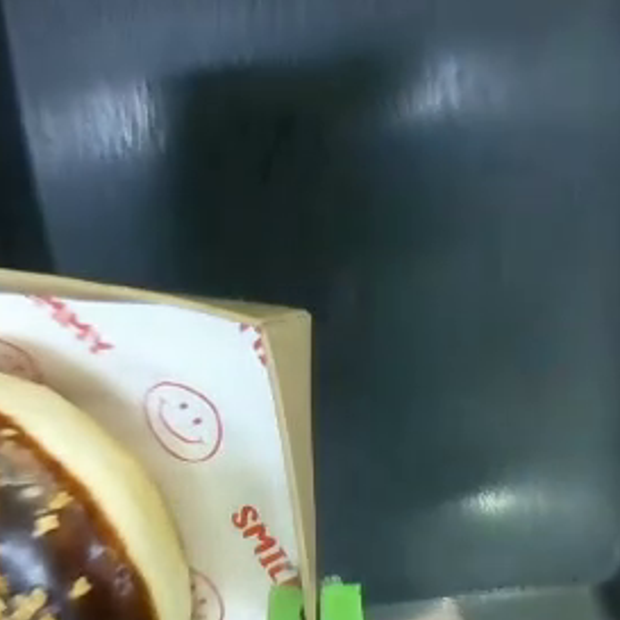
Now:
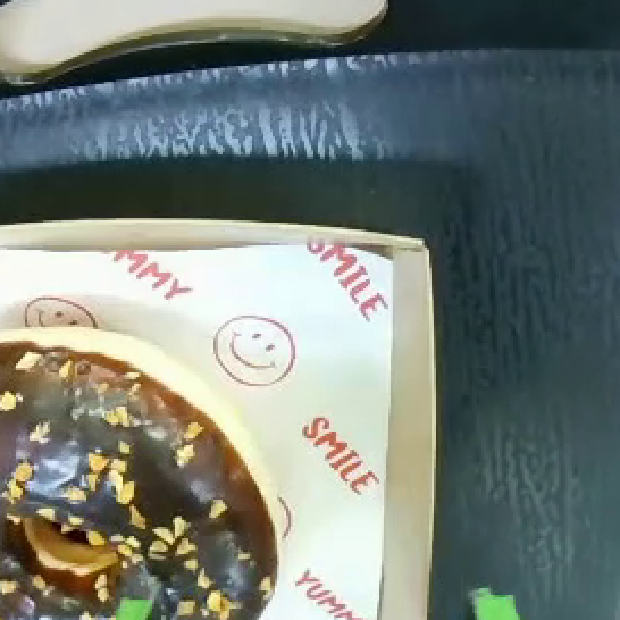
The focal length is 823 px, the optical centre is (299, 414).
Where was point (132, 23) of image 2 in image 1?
out of view
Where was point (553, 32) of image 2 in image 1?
out of view
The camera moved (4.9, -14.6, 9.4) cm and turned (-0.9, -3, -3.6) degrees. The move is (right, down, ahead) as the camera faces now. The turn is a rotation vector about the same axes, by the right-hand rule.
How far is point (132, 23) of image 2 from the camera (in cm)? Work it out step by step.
Match in image 1: out of view, so can't triangulate
Depth ≈ 14.7 cm
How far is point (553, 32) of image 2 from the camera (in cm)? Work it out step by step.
Match in image 1: out of view, so can't triangulate
Depth ≈ 13.8 cm
